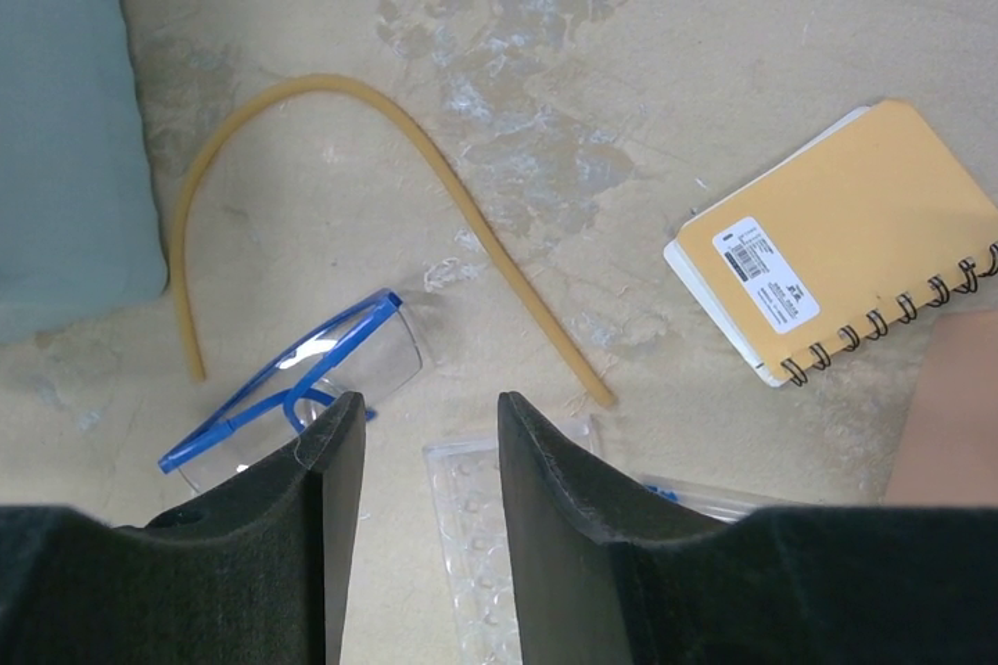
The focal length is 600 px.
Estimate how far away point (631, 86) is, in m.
0.284
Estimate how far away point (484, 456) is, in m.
0.302
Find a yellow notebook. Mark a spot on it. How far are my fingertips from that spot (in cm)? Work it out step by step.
Where the fingertips would meet: pixel (430, 403), depth ≈ 15.0 cm
Yellow notebook: pixel (864, 234), depth ≈ 24.7 cm
Forward = object depth − fingertip depth = 24.7 − 15.0 = 9.7 cm
Right of the fingertips ≈ 17.9 cm
Down from the fingertips ≈ -6.0 cm
Distance = √(forward² + right² + down²) = √(9.7² + 17.9² + (-6.0)²) = 21.2 cm
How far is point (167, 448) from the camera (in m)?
0.356
